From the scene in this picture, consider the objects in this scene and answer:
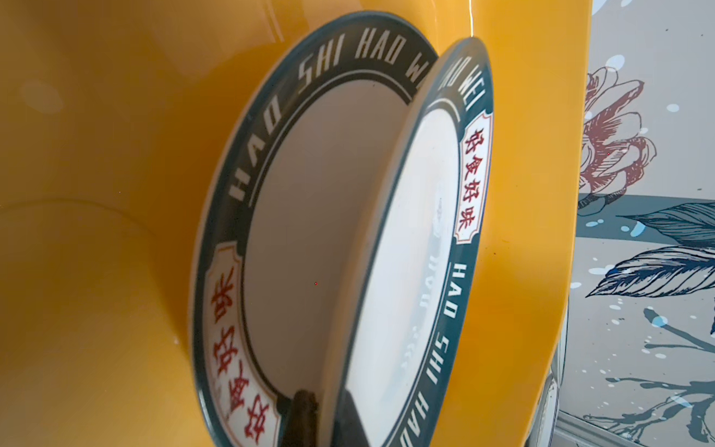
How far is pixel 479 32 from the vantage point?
0.225m

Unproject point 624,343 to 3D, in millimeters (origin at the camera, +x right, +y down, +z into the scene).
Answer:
(493, 206, 760)

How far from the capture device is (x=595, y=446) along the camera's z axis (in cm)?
95.2

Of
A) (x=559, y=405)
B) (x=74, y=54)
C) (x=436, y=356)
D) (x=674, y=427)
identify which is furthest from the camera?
(x=559, y=405)

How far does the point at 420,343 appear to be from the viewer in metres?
0.196

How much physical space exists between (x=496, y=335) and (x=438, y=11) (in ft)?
0.631

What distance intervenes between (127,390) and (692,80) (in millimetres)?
594

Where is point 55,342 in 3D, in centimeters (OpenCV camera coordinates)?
(-7.5, 2.7, 8.5)

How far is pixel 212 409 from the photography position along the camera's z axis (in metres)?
0.102

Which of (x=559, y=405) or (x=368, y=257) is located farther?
(x=559, y=405)

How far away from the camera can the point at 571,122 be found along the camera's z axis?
23.3 centimetres

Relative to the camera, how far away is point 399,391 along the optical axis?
17.7cm

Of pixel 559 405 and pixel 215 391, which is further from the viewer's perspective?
pixel 559 405

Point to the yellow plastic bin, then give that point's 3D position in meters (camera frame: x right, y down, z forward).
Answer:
[25,161], at (-0.075, -0.013, 0.074)

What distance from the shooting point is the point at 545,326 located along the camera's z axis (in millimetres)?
261

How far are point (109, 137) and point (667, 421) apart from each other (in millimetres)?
1078

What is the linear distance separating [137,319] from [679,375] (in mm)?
929

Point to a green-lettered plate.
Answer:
[309,218]

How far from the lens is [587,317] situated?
0.762m
